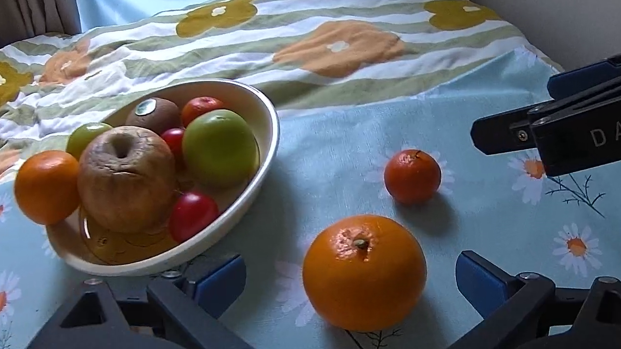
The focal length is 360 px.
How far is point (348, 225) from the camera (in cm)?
17.2
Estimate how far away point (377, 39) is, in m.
0.778
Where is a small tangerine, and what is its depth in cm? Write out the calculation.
Pixel: (413, 175)
Edge pixels: (391, 157), (432, 197)
Apparent size = sqrt((432 - 391)^2 + (197 - 157)^2) = 57 px
True size ≈ 3.7 cm
Distance = focal length * true size / apparent size = 360 * 3.7 / 57 = 23.4 cm
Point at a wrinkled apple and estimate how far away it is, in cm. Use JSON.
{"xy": [126, 177], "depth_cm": 18.3}
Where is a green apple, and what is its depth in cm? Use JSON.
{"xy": [220, 148], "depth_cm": 22.3}
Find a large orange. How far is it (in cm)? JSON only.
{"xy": [365, 273], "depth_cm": 15.4}
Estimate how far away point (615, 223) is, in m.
0.208
